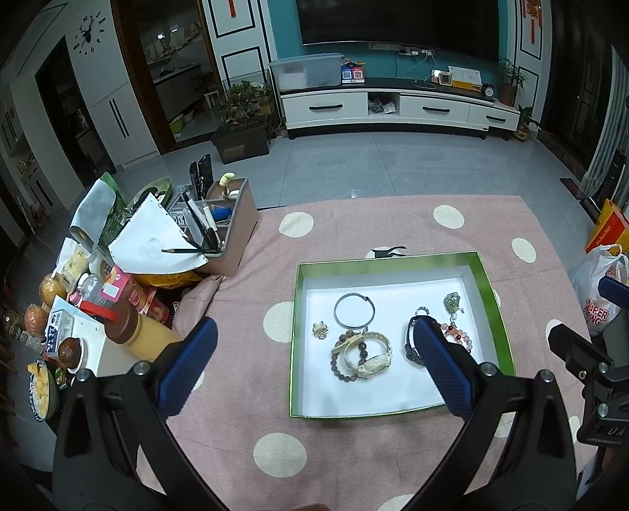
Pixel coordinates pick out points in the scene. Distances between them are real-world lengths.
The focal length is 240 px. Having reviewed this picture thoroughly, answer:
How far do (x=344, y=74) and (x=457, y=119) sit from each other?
94.7 centimetres

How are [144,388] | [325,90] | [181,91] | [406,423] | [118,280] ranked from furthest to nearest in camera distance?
[181,91]
[325,90]
[118,280]
[406,423]
[144,388]

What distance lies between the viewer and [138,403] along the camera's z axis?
4.6cm

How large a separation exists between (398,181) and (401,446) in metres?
1.266

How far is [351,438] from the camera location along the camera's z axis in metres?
0.238

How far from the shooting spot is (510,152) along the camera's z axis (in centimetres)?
143.0

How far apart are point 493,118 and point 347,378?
7.215 ft

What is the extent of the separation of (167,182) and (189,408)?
440 millimetres

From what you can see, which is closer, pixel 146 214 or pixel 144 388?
pixel 144 388

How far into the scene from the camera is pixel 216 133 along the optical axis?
59.60 inches

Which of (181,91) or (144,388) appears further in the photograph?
(181,91)

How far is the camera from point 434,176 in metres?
1.268

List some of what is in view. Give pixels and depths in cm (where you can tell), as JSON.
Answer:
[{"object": "brown organizer box", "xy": [226, 220], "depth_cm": 43.1}, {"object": "yellow bottle", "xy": [138, 330], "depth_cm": 24.2}, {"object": "brown bead bracelet", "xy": [340, 368]}, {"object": "small brooch", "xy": [320, 329], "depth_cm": 34.2}, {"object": "green-rimmed white tray", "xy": [488, 283], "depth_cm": 27.7}, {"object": "silver bangle", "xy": [354, 309]}]

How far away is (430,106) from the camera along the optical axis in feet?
4.631

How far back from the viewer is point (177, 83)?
7.193ft

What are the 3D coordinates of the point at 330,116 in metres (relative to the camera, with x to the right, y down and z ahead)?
(0.117, -0.952, 1.547)

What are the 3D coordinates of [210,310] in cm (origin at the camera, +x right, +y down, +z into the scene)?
(-18.1, 10.6, 38.5)

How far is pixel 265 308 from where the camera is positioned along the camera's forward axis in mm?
379
